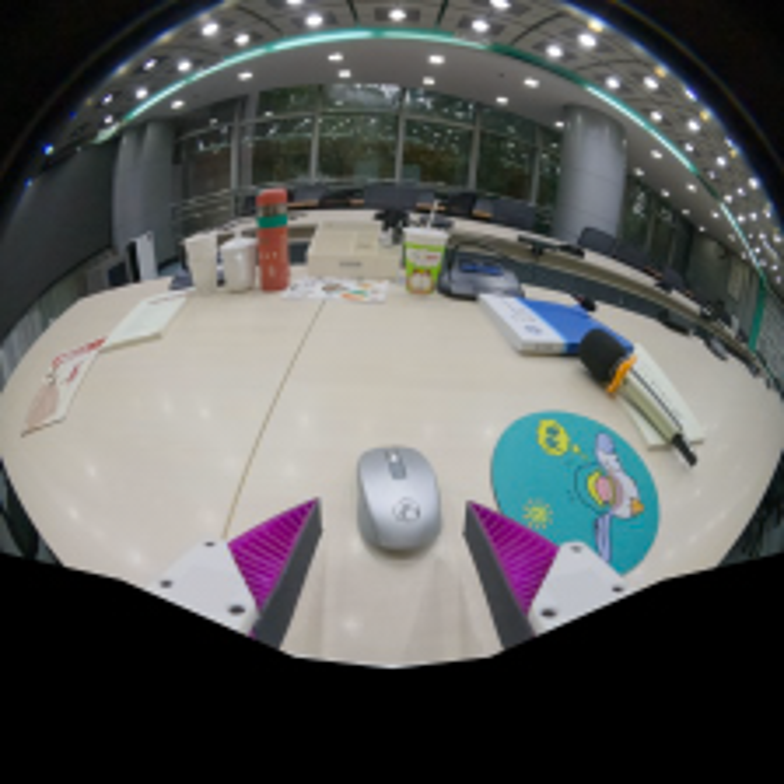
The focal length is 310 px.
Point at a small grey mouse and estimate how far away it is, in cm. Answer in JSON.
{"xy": [397, 491], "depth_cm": 21.2}
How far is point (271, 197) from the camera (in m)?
0.479
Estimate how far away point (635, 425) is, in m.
0.332
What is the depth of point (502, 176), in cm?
418.6
